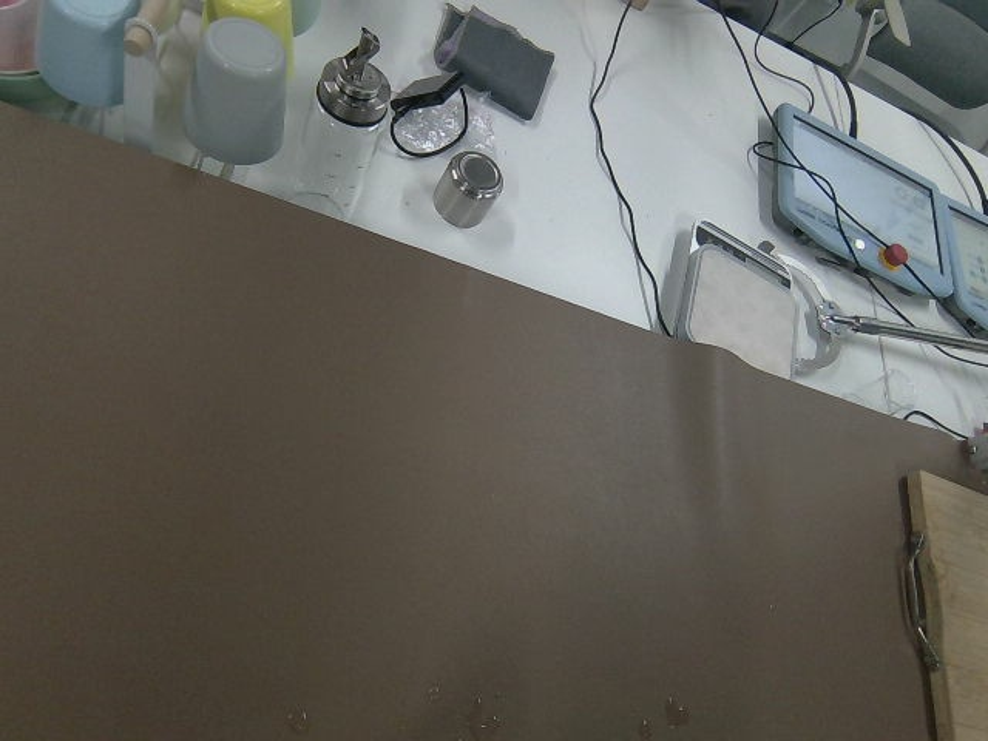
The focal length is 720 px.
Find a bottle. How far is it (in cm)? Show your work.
Pixel: (345, 122)
Endpoints: (311, 110), (378, 131)
Apparent span = sqrt((378 - 311)^2 + (131 - 110)^2) = 70 px
True span: about 5.0 cm
Distance = focal length * true span / apparent span = 720 * 5.0 / 70 = 51.4 cm
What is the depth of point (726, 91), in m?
1.00
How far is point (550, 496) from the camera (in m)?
0.52
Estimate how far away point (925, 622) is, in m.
0.61
